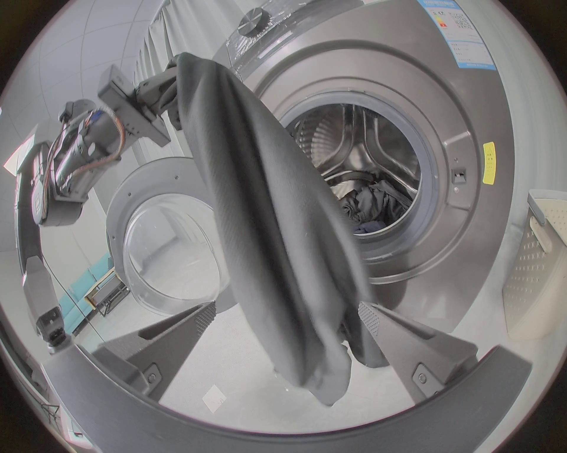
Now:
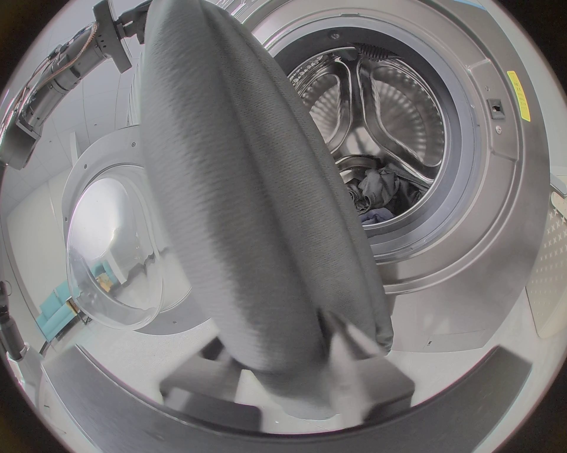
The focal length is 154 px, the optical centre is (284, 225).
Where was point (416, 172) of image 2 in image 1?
[406, 184]
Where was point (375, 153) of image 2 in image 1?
[372, 167]
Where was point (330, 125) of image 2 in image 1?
[334, 142]
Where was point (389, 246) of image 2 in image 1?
[369, 254]
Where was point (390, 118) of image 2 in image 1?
[387, 141]
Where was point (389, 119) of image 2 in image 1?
[387, 141]
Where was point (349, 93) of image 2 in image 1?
[352, 114]
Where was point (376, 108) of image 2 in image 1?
[375, 133]
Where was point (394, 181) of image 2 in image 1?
[384, 198]
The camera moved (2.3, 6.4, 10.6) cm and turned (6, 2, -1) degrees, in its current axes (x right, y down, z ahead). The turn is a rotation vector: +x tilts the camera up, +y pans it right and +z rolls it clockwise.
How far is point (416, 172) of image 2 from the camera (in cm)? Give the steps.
In image 1: (406, 184)
Lens distortion: too large to triangulate
Depth by eye: about 30.4 cm
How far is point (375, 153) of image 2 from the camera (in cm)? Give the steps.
In image 1: (372, 167)
Lens distortion: too large to triangulate
Depth by eye: about 35.9 cm
